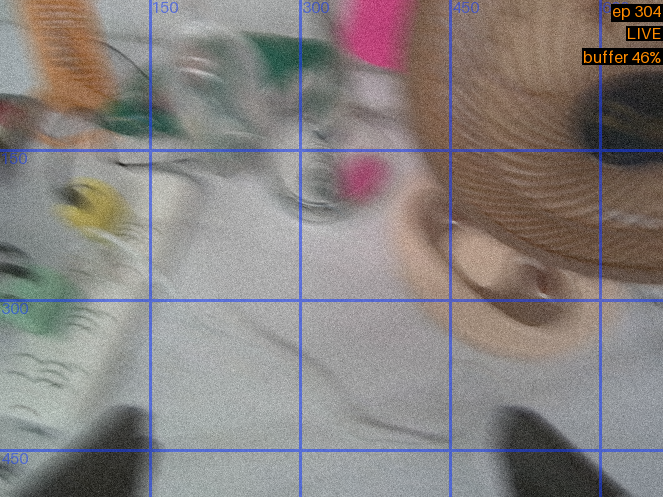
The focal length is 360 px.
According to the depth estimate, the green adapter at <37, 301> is 10.9 inches from the camera.
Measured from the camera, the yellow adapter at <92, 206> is 12.4 inches away.
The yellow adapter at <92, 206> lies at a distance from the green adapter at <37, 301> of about 3.2 inches.
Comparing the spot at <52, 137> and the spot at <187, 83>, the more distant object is the spot at <52, 137>.
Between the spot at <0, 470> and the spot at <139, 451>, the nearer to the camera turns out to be the spot at <139, 451>.
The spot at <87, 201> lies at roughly 12.4 inches from the camera.
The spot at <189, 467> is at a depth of 11.2 inches.
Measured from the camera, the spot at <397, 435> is 11.7 inches away.
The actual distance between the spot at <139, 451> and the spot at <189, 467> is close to 9.0 inches.
